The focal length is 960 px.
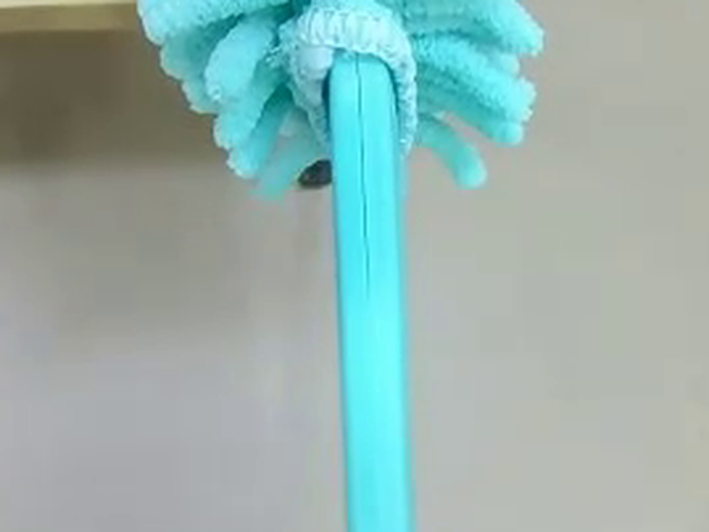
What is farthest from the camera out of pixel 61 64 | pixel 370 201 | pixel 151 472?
pixel 61 64

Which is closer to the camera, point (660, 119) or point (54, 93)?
point (54, 93)

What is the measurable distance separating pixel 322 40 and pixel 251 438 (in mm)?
278

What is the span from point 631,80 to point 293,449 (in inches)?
10.55

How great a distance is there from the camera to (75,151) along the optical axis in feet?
1.28

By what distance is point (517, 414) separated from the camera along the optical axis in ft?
1.40

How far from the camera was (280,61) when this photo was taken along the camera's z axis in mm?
144

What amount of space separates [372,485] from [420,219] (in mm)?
315

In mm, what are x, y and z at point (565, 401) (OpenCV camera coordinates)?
(99, 63, 437)

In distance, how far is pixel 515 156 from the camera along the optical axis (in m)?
0.46

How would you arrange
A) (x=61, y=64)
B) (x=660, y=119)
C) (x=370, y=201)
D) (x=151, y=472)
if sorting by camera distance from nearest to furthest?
1. (x=370, y=201)
2. (x=151, y=472)
3. (x=61, y=64)
4. (x=660, y=119)

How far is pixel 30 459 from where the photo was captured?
356 mm

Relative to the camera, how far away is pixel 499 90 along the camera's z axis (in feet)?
0.49

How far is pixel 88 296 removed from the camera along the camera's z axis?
14.90 inches

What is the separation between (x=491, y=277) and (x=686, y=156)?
0.14m

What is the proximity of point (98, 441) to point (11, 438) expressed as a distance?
1.38 inches

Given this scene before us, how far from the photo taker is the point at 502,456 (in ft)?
1.38

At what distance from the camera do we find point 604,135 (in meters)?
0.48

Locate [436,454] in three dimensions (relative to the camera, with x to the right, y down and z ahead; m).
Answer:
(0.036, 0.082, 0.410)

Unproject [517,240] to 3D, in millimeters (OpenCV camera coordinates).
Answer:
(77, -12, 448)

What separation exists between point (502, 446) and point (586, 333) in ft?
0.24

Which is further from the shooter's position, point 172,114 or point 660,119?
point 660,119

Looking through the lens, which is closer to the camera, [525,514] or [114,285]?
[114,285]
